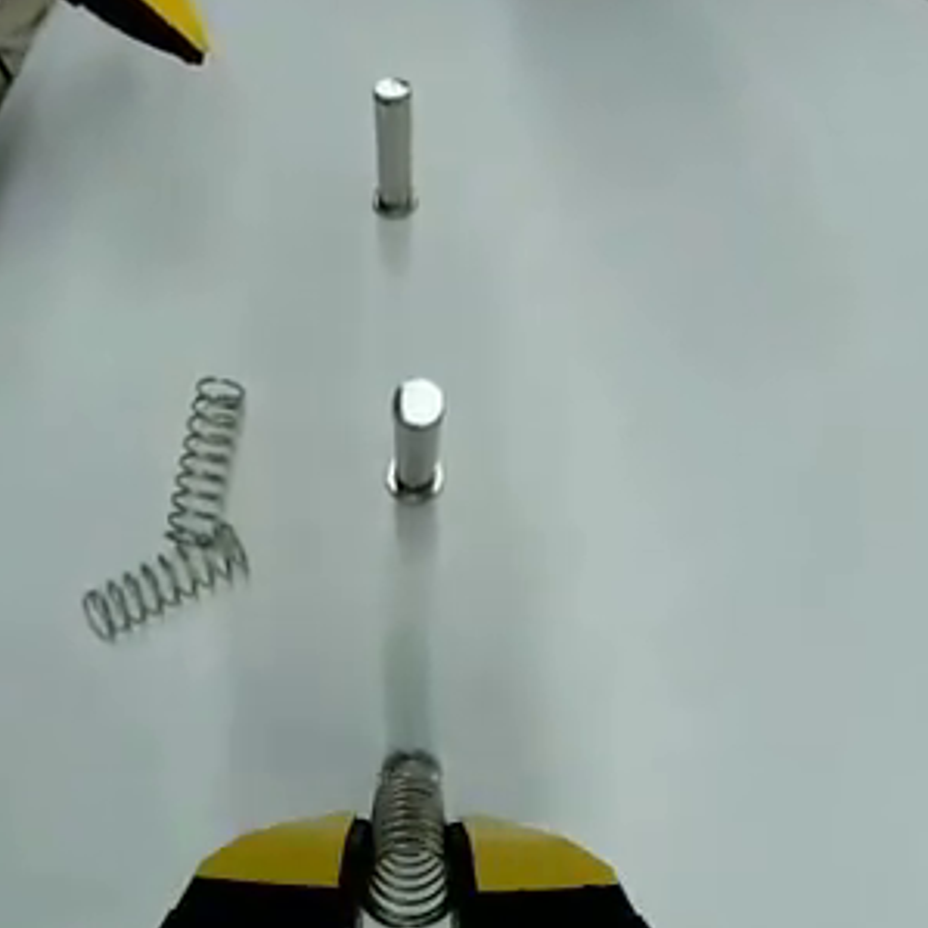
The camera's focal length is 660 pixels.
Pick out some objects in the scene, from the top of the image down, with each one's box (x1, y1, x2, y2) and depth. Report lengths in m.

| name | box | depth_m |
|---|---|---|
| silver metal peg | [372, 78, 416, 217] | 0.167 |
| silver metal peg | [385, 379, 447, 503] | 0.174 |

